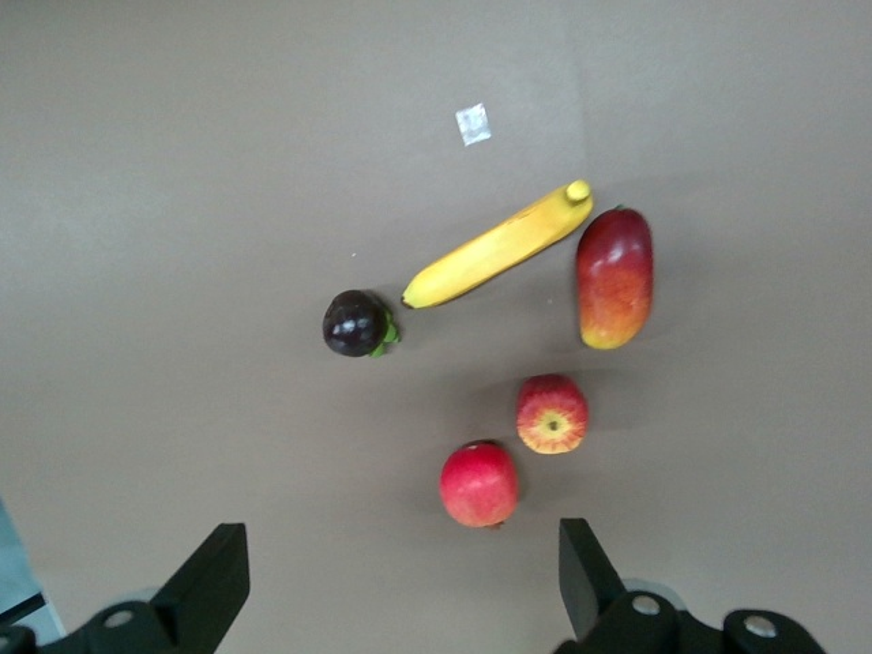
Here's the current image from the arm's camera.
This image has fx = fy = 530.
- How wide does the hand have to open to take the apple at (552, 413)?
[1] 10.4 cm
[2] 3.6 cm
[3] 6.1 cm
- 3
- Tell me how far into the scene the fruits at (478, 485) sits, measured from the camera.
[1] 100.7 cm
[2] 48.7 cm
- 2
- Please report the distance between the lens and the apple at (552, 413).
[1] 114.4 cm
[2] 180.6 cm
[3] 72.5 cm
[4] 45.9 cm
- 4
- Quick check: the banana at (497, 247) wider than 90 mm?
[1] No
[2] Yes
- 1
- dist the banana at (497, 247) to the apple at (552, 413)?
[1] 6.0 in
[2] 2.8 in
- 1
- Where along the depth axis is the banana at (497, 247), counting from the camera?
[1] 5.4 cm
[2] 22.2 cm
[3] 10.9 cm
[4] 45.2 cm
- 4
